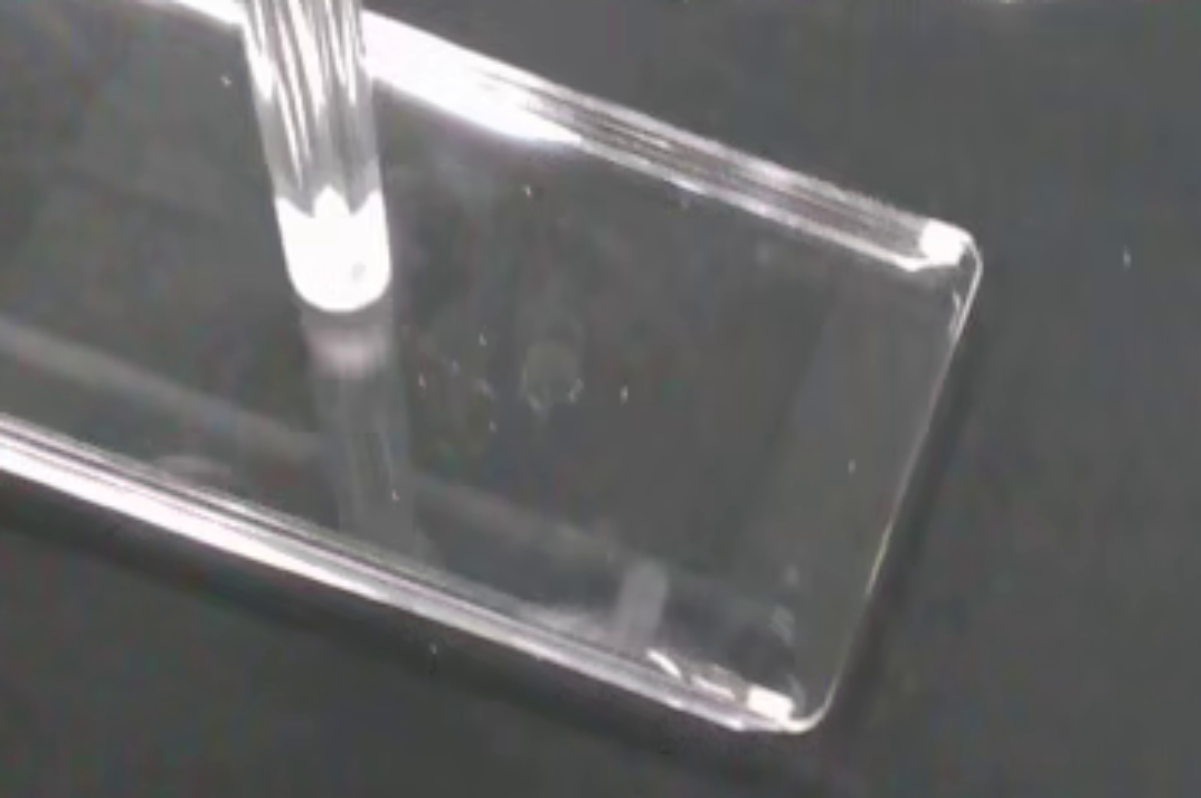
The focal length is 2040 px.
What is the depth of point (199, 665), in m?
0.314
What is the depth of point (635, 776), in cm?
31.7
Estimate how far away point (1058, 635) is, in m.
0.337
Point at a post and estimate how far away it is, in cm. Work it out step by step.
Location: (303, 72)
Endpoints: (253, 96), (370, 82)
Size in the image = sqrt((370 - 253)^2 + (96 - 82)^2) = 118 px
True size ≈ 1.6 cm
Depth = focal length * true size / size in the image = 2040 * 1.6 / 118 = 27.7 cm
